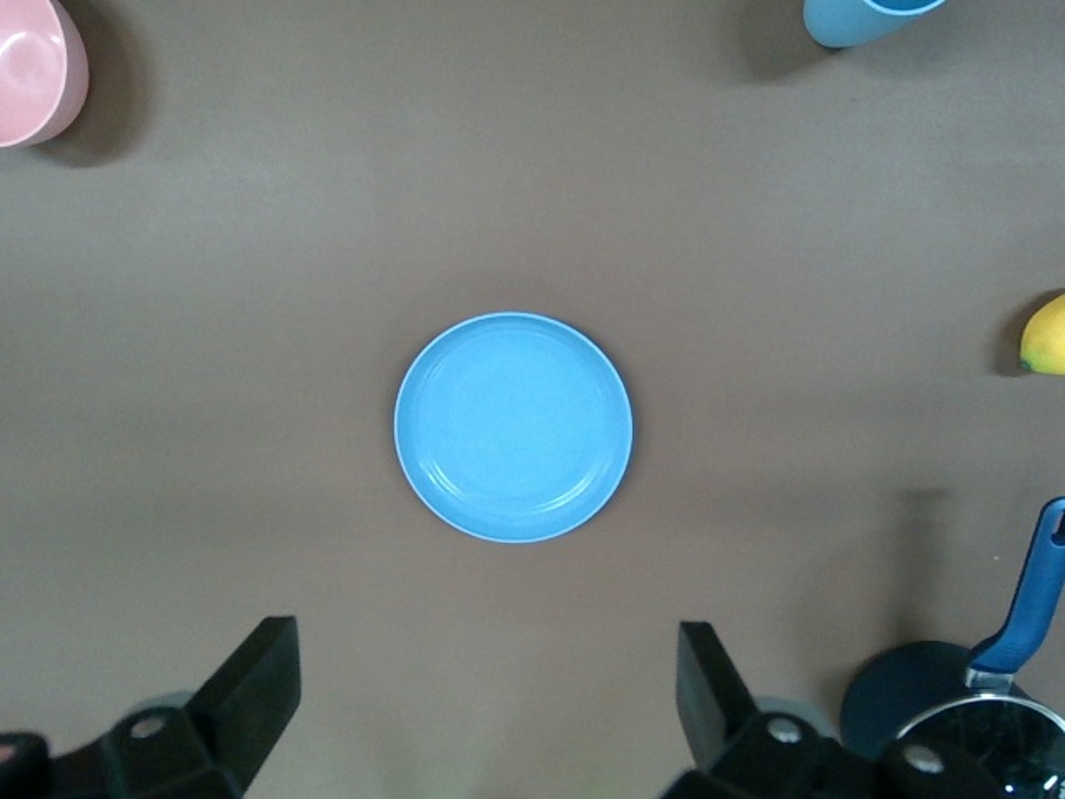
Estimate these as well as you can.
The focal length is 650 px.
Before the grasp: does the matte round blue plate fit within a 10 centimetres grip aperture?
no

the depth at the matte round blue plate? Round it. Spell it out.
fifty-six centimetres

